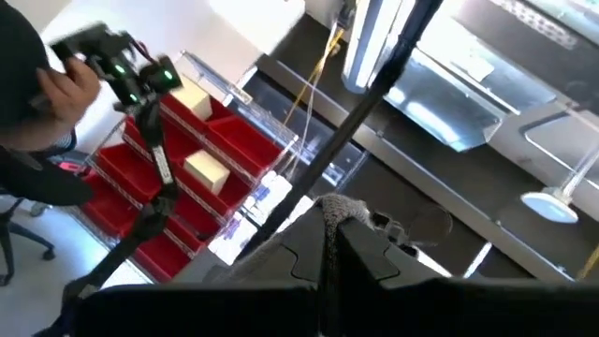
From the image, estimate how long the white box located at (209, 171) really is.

~0.36m

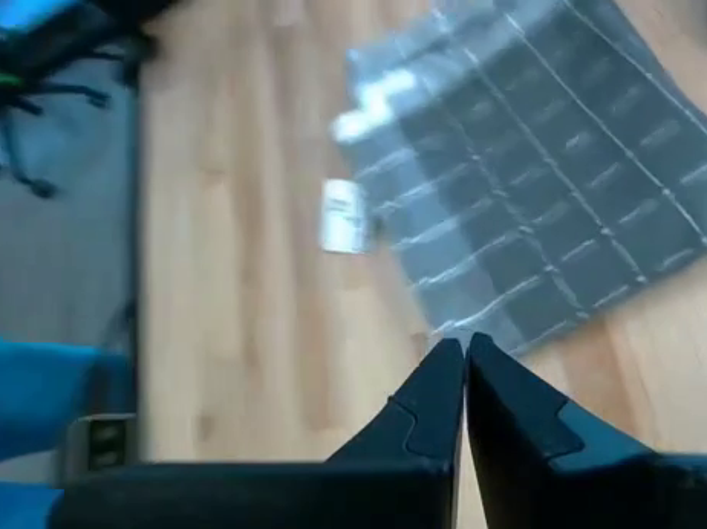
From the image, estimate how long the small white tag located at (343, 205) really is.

~0.06m

